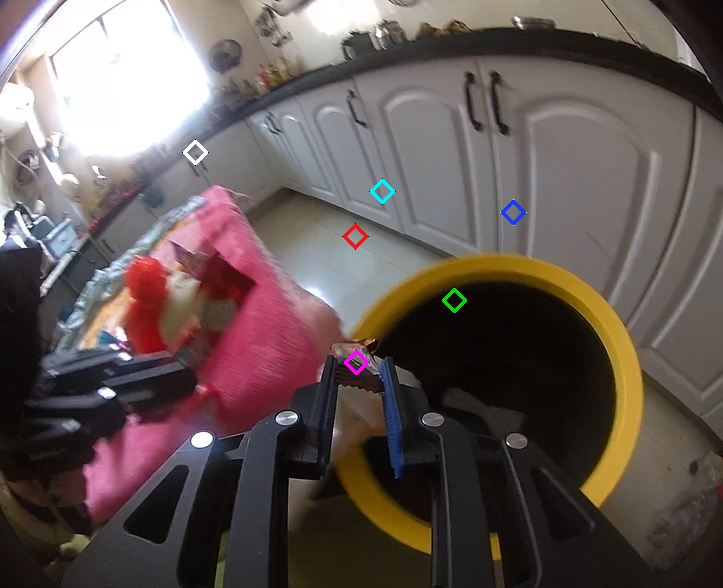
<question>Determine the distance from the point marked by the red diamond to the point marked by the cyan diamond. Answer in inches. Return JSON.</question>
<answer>{"answer_in": 14.4}</answer>
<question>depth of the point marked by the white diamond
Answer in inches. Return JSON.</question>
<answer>{"answer_in": 53.4}</answer>
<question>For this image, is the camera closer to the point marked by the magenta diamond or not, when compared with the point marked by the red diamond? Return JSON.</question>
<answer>{"answer": true}</answer>
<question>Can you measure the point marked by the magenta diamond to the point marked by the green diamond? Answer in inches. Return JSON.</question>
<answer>{"answer_in": 7.6}</answer>
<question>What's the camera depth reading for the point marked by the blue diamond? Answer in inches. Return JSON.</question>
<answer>{"answer_in": 21.2}</answer>
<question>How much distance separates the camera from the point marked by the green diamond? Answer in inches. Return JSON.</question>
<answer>{"answer_in": 11.3}</answer>
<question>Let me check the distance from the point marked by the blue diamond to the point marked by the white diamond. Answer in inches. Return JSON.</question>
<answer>{"answer_in": 69.5}</answer>
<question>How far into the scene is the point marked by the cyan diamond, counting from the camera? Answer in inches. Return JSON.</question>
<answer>{"answer_in": 36.7}</answer>
